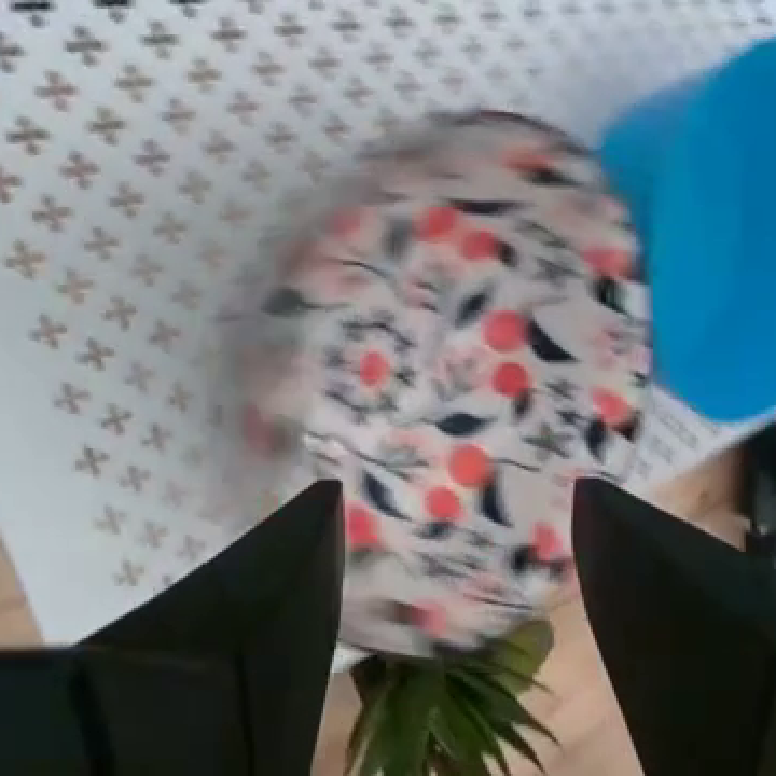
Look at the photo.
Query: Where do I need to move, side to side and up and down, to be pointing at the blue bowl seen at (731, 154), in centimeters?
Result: Right by 10.4 centimetres; up by 5.2 centimetres
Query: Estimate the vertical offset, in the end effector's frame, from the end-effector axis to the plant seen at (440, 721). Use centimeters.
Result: Down by 18.4 centimetres
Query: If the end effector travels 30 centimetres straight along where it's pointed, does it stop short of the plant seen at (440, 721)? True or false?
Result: False
